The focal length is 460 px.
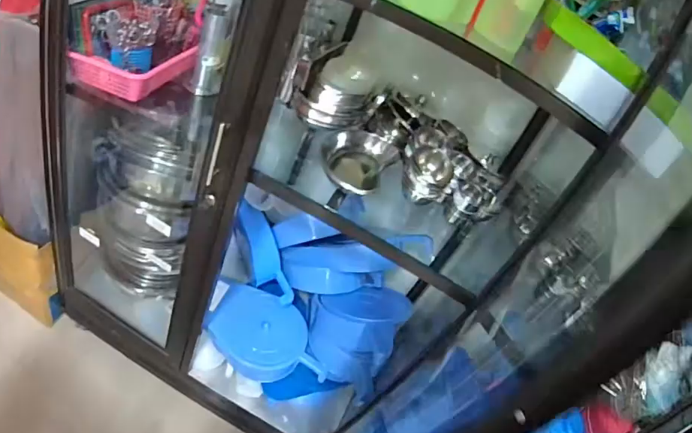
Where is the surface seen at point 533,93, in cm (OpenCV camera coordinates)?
(26.6, -17.2, 59.0)

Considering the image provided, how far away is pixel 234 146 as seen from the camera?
744 mm

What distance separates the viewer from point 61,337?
138.7 centimetres

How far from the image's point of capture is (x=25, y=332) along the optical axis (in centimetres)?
133.3

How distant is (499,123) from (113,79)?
93.5 centimetres

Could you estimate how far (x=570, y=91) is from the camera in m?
0.59

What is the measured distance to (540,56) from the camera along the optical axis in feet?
2.41

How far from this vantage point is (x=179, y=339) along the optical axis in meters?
1.18

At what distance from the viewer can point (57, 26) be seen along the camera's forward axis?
707mm

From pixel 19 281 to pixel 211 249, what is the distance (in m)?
0.87

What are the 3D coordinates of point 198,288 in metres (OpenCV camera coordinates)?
(-0.329, 0.161, 0.989)

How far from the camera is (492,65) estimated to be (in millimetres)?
588

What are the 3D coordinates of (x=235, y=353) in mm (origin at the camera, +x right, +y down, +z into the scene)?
(-301, 381, 1221)

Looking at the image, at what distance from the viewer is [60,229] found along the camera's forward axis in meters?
1.09
